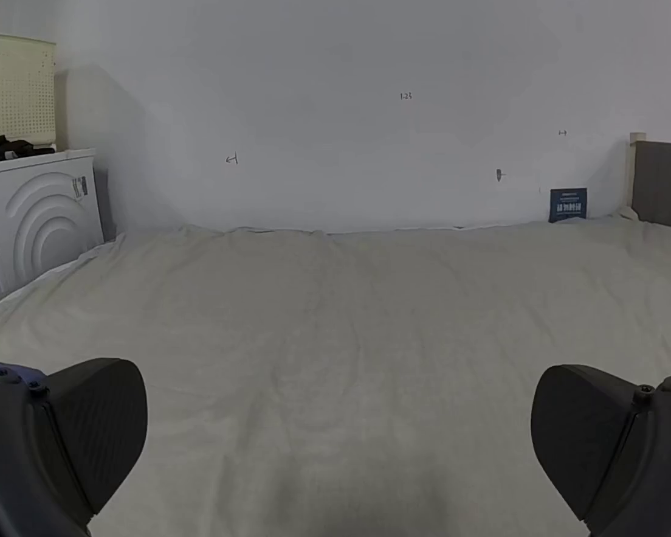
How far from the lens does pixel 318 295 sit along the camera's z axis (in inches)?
28.06

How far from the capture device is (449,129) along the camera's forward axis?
108.3 centimetres

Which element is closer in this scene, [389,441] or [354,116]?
[389,441]

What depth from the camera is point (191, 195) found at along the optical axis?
1265 millimetres

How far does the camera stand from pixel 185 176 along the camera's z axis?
4.071ft

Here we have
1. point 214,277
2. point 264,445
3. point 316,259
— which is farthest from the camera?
point 316,259

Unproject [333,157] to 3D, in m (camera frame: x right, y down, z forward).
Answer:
(-0.008, -0.385, 1.157)

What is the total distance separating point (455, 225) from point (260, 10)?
3.513 feet

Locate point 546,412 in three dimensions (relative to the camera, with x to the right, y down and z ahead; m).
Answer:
(0.057, 0.043, 0.082)

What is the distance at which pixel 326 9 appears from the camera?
958 mm

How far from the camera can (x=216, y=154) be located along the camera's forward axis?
3.924 ft

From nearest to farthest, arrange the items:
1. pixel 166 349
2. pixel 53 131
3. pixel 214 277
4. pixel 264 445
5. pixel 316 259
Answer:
pixel 264 445 < pixel 166 349 < pixel 214 277 < pixel 316 259 < pixel 53 131

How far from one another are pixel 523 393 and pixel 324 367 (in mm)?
276

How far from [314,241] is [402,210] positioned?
0.357 m

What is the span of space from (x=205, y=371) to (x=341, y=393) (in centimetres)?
20.0

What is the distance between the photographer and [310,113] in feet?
3.637

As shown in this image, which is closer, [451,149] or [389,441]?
[389,441]

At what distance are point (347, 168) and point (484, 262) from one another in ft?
1.929

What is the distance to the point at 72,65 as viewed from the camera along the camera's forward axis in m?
1.103

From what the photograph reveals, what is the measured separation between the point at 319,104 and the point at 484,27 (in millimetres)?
664

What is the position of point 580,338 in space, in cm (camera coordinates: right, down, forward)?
(39.5, 13.6, 47.7)

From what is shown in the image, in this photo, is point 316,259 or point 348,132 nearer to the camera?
point 316,259

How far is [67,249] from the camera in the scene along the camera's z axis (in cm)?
103.4
